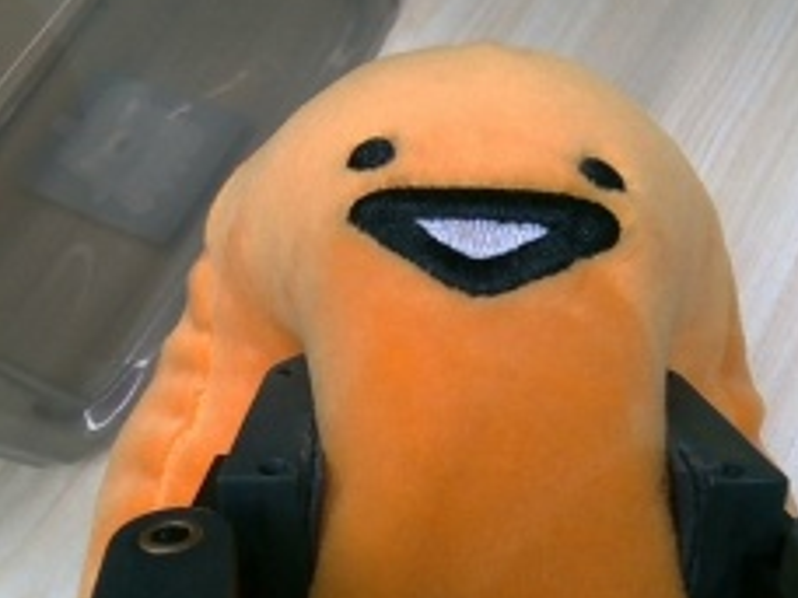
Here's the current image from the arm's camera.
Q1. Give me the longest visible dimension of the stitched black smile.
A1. I'd put the stitched black smile at 0.028m.

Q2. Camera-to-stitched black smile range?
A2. Roughly 0.091m from the viewpoint.

